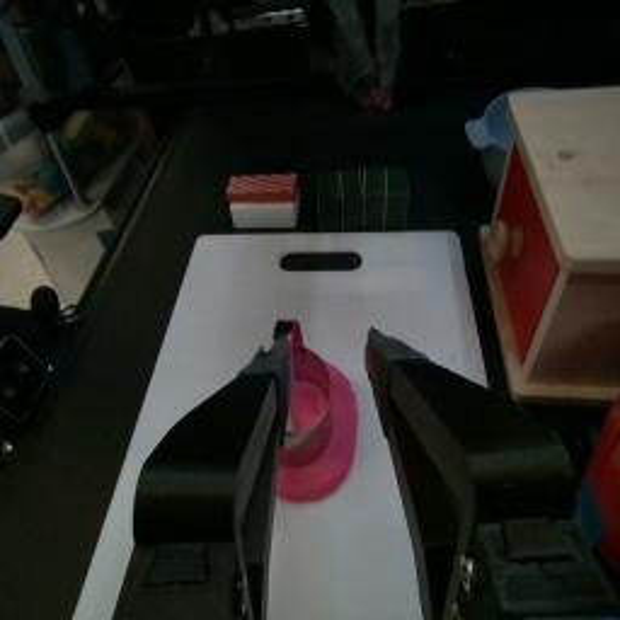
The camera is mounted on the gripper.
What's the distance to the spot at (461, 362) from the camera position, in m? Estimated at 0.294 meters.
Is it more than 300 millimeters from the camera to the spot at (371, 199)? yes
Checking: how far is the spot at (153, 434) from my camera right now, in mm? Approximately 291 millimeters.
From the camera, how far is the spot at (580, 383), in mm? I'd say 266 millimeters.
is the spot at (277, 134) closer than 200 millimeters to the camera no
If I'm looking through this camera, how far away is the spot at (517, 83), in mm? The camera is 523 millimeters from the spot at (517, 83).
